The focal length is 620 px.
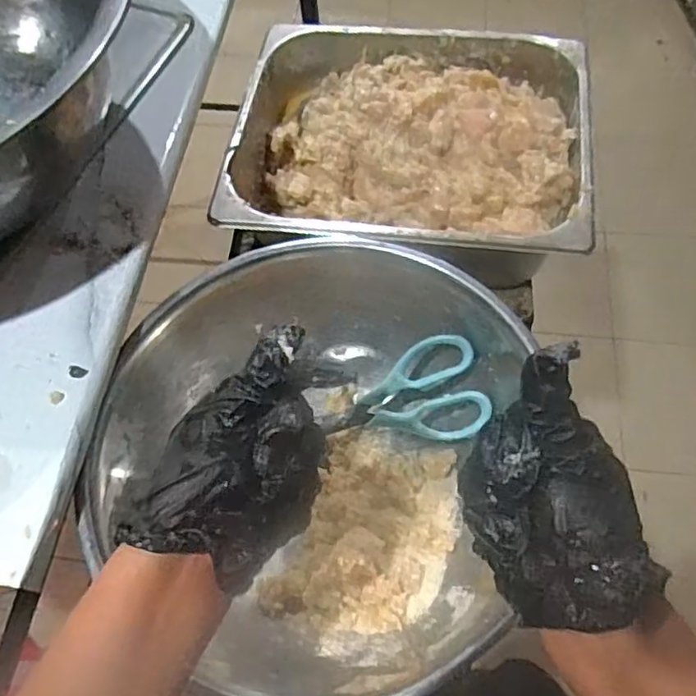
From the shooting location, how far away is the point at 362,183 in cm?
62.1

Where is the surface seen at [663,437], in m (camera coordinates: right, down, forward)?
(0.611, 0.172, 1.201)

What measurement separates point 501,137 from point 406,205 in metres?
0.10

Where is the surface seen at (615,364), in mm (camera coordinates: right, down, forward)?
(563, 35, 1303)

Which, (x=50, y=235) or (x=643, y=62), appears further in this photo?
(x=643, y=62)

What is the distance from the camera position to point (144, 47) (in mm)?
547

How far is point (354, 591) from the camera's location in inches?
17.42

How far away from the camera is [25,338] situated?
417 mm

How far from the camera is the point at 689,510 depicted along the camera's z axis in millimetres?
1180

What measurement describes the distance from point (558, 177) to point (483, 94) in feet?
0.39

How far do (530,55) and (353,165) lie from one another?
20.2cm

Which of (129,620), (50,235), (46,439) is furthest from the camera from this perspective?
(50,235)

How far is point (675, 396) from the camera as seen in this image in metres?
1.22

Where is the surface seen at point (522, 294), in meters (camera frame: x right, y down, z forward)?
(0.163, -0.050, 0.582)

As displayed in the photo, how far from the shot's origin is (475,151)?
55.7cm

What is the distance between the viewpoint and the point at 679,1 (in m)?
1.73

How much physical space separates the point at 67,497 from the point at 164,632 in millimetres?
148

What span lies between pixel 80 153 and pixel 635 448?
3.718 feet

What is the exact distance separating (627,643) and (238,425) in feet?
0.64

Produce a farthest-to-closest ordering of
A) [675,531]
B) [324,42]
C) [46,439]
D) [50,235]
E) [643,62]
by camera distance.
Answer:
[643,62] → [675,531] → [324,42] → [50,235] → [46,439]

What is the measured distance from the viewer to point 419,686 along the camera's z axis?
341mm

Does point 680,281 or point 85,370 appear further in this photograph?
point 680,281

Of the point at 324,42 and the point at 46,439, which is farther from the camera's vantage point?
the point at 324,42
